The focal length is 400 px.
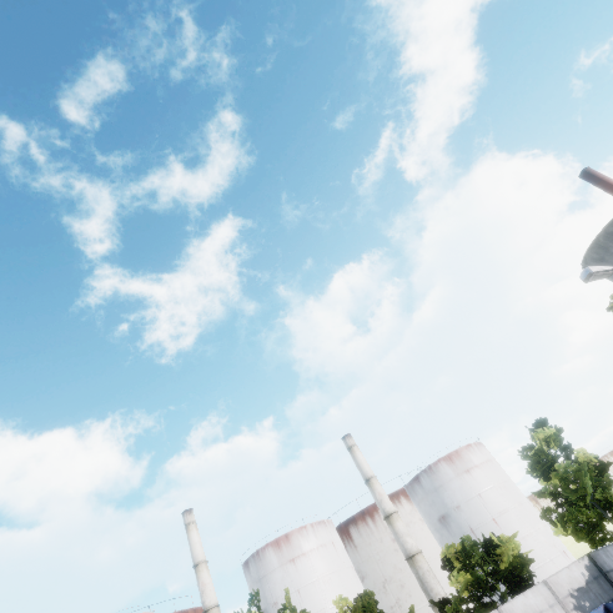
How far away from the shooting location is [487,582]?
23.8m

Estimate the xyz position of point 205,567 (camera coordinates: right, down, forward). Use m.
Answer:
(-12.55, 31.76, 47.93)

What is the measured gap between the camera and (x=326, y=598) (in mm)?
44881

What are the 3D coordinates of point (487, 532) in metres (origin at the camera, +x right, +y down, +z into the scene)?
(21.32, 27.09, 50.08)

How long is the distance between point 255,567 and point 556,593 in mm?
37276

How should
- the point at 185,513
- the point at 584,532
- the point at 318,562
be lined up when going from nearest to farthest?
the point at 584,532, the point at 318,562, the point at 185,513

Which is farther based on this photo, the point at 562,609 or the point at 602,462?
the point at 602,462

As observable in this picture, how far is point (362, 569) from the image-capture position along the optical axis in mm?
81347

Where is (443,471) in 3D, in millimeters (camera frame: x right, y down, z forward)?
(17800, 21841, 54787)

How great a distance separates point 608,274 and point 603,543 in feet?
60.7

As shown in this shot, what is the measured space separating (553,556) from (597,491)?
102 feet

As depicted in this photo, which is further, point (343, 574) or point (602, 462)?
point (343, 574)

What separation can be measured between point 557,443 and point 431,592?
3133cm

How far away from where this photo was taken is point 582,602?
68.6ft

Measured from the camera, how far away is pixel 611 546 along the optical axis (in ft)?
68.1

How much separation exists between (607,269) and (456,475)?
159 feet

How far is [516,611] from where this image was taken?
20.6 m

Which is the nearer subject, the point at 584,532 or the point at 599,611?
the point at 599,611

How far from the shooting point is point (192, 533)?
165 feet

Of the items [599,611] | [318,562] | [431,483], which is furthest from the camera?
[431,483]

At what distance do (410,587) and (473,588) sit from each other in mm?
65299

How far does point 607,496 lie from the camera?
81.4ft

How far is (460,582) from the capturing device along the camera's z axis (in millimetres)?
25132
